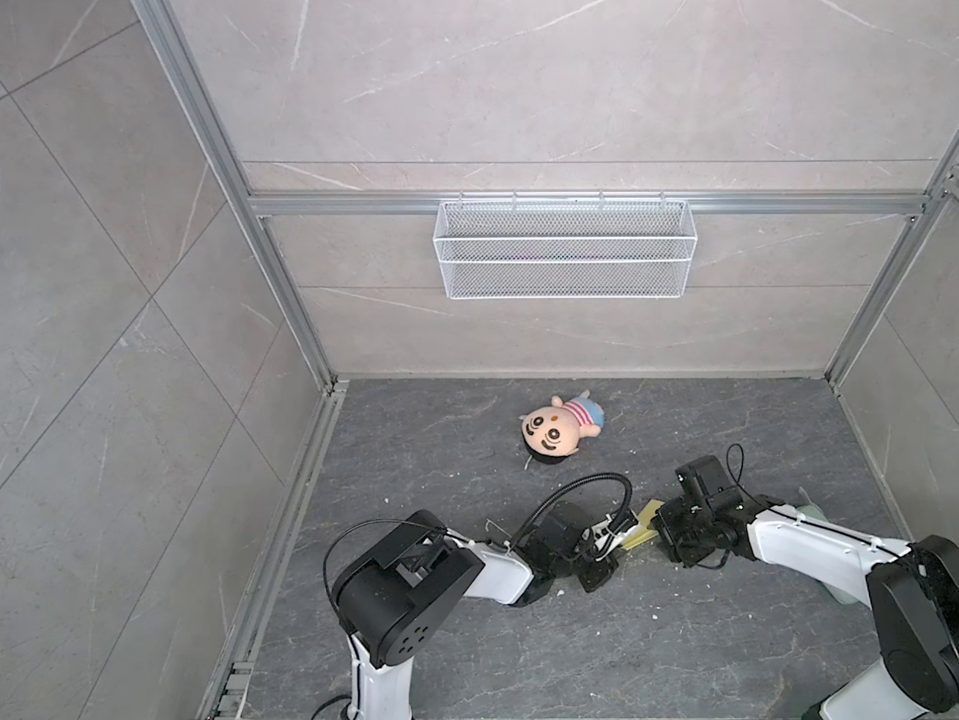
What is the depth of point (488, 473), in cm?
106.7
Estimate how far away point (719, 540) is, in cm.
69.5
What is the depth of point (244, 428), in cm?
96.1
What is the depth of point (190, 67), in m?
0.778
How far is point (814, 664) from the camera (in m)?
0.833
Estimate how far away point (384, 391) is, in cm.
121.4
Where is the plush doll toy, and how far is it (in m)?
(553, 432), 1.024 m
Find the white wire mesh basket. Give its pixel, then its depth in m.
(475, 259), 0.958 m
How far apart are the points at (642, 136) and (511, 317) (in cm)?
44.7
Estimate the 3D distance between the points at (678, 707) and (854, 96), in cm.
97.1
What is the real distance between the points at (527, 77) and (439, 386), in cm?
64.6
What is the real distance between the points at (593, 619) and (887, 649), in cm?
47.2
